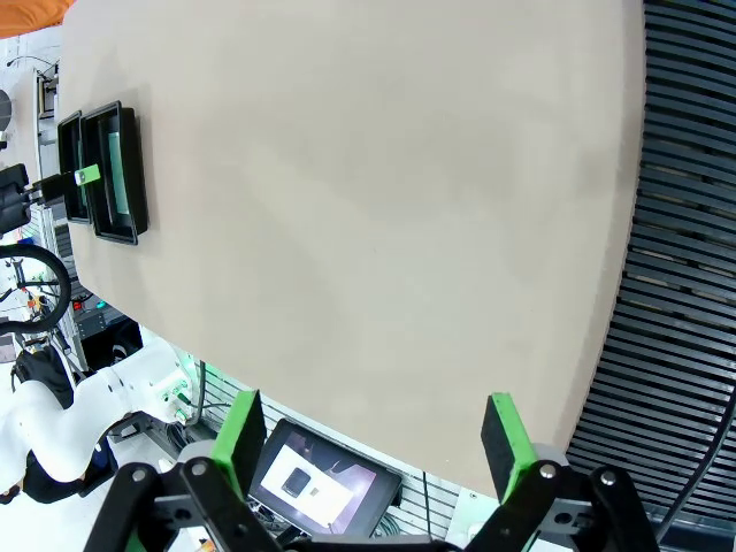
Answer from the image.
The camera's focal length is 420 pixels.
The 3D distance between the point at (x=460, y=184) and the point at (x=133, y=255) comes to 501 mm.
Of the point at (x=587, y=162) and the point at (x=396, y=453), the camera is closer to the point at (x=587, y=162).
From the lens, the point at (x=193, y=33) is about 351 mm away.
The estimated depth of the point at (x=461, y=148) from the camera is 256 mm.
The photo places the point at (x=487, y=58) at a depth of 226 mm.
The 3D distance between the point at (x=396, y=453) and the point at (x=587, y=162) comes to 304 mm.
